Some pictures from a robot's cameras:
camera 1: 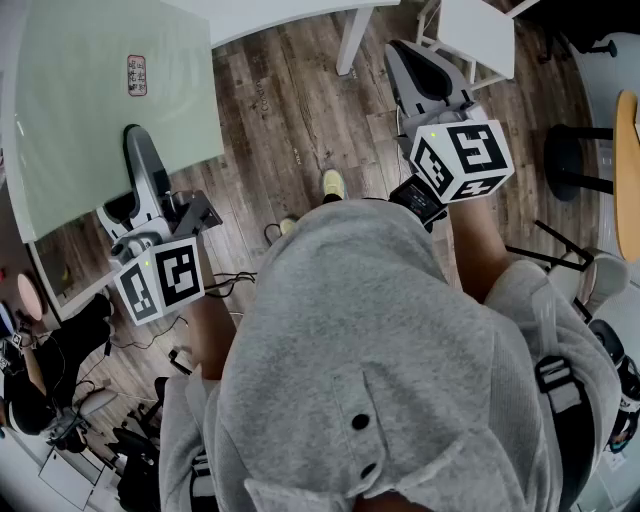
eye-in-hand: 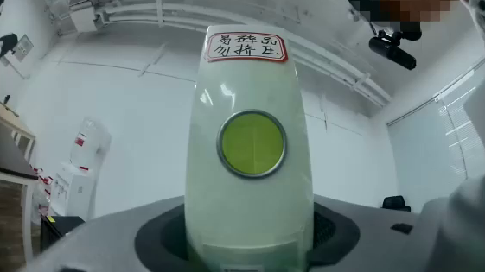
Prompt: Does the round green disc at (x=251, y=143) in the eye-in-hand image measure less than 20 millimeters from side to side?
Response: No.

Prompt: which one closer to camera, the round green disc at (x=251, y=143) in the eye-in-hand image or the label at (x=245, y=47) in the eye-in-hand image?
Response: The round green disc.

